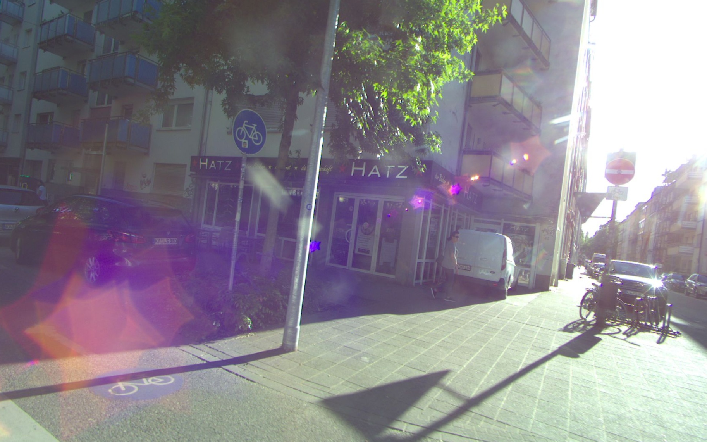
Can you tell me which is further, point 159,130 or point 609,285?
point 159,130

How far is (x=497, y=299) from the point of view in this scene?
1081 cm

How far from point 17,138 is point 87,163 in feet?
30.2

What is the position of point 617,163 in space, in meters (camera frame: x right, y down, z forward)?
(6.01, -1.26, 8.76)

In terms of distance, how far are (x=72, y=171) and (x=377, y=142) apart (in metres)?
19.7

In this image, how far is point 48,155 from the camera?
23297 mm

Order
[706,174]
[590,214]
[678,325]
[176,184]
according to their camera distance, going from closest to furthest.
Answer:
1. [590,214]
2. [678,325]
3. [176,184]
4. [706,174]

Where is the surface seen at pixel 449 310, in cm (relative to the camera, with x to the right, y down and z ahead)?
(212, 191, 839)

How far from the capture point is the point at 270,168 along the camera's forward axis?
1315 cm

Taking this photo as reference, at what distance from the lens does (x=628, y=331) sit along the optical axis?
28.4ft

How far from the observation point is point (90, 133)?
18.0 meters

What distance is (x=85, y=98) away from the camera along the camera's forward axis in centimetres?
2110

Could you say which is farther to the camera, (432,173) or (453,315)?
(432,173)

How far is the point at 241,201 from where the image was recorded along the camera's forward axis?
14421 millimetres

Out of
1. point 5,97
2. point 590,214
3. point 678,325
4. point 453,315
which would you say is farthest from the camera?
point 5,97

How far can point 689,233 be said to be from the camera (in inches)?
1815

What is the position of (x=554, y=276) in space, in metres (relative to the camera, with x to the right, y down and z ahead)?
(9.31, 2.48, 17.63)

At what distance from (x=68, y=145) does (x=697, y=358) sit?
26270 millimetres

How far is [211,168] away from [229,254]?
12.0 ft

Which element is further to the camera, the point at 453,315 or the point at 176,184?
the point at 176,184

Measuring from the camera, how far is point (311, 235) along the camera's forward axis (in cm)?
474

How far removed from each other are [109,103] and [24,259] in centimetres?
1779

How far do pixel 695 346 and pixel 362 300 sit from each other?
707 centimetres
